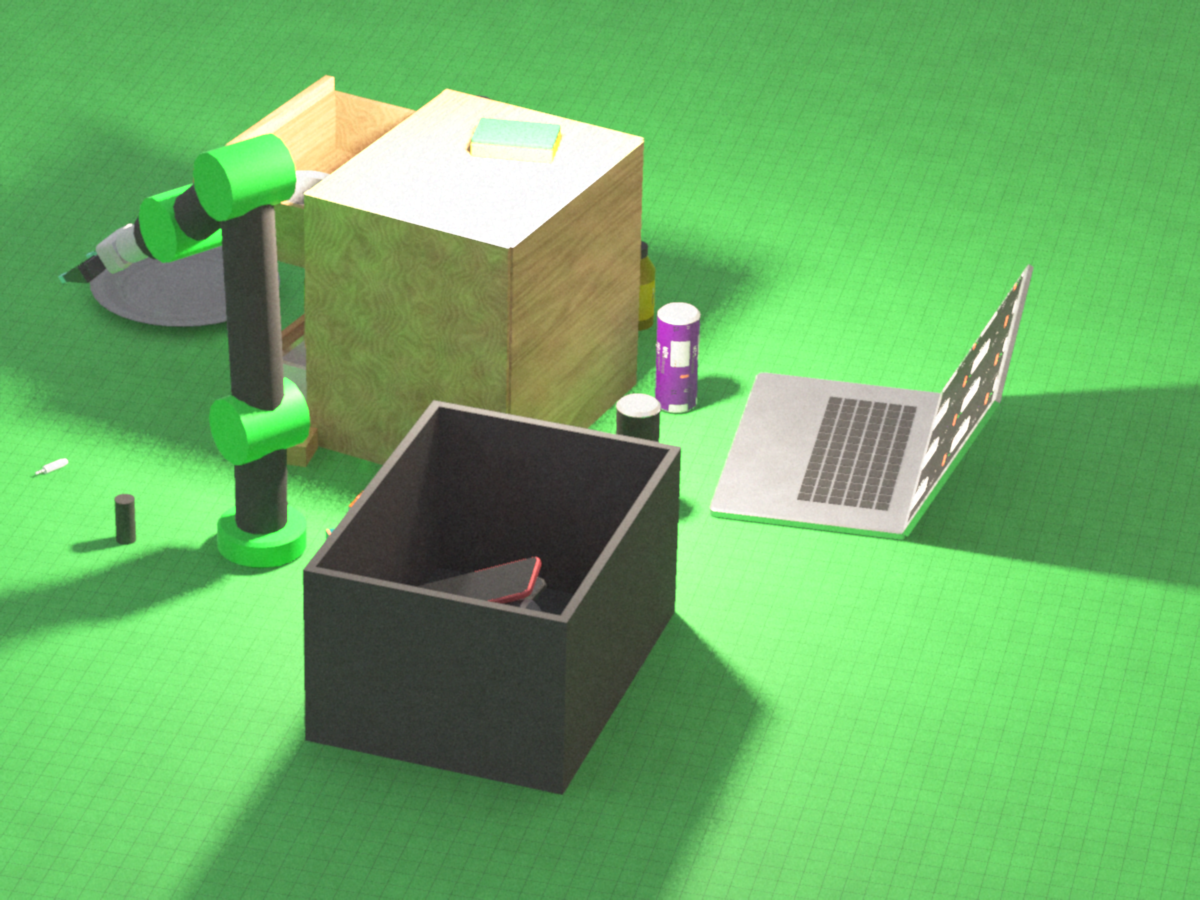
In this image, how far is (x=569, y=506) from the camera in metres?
4.792

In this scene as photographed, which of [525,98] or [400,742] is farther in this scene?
[525,98]

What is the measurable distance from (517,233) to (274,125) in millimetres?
451

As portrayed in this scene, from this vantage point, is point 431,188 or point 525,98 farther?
point 525,98

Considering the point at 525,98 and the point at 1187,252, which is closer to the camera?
the point at 1187,252

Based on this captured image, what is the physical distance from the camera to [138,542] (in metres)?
4.931

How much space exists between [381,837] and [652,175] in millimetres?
1642

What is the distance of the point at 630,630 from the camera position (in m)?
4.645

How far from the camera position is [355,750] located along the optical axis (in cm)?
455.9

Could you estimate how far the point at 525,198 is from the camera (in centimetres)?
498.0

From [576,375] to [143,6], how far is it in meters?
1.456

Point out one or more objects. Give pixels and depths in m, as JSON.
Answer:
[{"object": "laptop", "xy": [862, 441], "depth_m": 5.158}, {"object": "can", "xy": [677, 357], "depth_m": 5.188}]

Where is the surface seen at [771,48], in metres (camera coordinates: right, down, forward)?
(0.256, -0.599, 6.206)

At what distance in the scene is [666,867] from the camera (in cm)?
438.4

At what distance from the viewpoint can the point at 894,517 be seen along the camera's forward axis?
196.83 inches

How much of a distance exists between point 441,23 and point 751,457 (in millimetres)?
1379

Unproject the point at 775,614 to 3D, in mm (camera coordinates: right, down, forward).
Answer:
(204, 191, 4825)

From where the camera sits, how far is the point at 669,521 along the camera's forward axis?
15.502 ft
